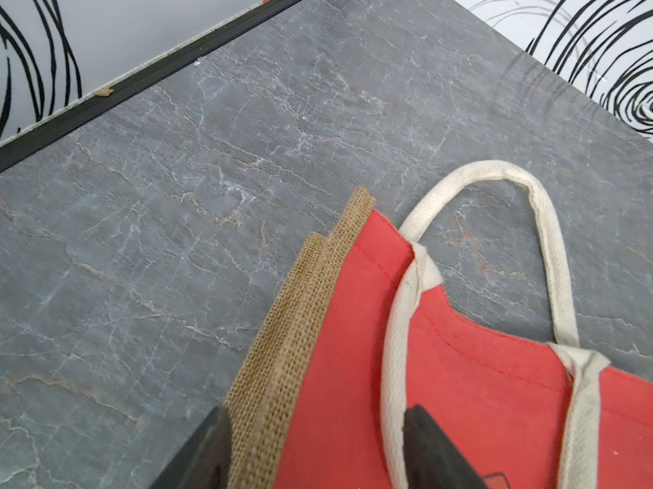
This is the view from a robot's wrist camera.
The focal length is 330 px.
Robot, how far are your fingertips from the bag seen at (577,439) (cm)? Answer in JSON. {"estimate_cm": 20.3}
